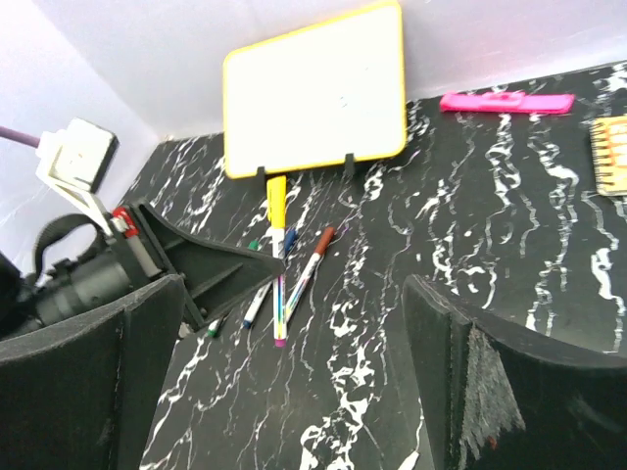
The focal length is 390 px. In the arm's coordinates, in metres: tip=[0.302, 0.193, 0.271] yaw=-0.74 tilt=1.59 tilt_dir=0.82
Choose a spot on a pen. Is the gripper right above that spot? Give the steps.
Pen: pixel (329, 230)
Spot straight below the gripper: (430, 433)
Error right in the picture ≈ -0.074 m
Error up in the picture ≈ 0.247 m
Picture right, in the arm's axes = (cos(yaw), sin(yaw)) = (cos(-0.74), sin(-0.74)) = (0.738, -0.674)
Picture up, in the arm's axes = (-sin(yaw), cos(yaw)) = (0.674, 0.738)
Move = error right × picture right + error up × picture up = -0.074 × (0.738, -0.674) + 0.247 × (0.674, 0.738) = (0.112, 0.232) m
Goal = tip + move = (0.302, 0.193) + (0.112, 0.232) = (0.414, 0.425) m
Length of the move = √(0.112² + 0.232²) = 0.258 m
Lined up (within 0.02 m)? 0.258 ≥ 0.02, so no
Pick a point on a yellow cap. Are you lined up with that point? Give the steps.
Yellow cap: pixel (277, 185)
Spot straight below the gripper: (430, 433)
Error right in the picture ≈ -0.051 m
Error up in the picture ≈ 0.149 m
Picture right, in the arm's axes = (cos(yaw), sin(yaw)) = (cos(-0.74), sin(-0.74)) = (0.738, -0.674)
Picture up, in the arm's axes = (-sin(yaw), cos(yaw)) = (0.674, 0.738)
Move = error right × picture right + error up × picture up = -0.051 × (0.738, -0.674) + 0.149 × (0.674, 0.738) = (0.063, 0.144) m
Goal = tip + move = (0.302, 0.193) + (0.063, 0.144) = (0.365, 0.337) m
Length of the move = √(0.063² + 0.144²) = 0.157 m
Lined up (within 0.02 m)? 0.157 ≥ 0.02, so no
